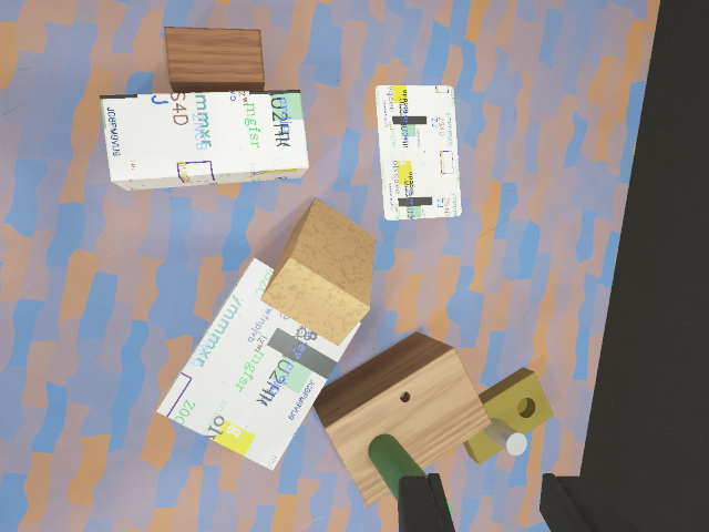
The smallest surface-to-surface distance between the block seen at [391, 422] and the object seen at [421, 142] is 74 mm.
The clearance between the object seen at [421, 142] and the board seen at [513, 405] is 116 mm.
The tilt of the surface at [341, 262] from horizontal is 59 degrees.
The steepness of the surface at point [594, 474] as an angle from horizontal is 90 degrees.
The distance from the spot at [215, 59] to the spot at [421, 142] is 134 mm.
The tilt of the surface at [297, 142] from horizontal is 0 degrees.
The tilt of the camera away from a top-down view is 14 degrees.
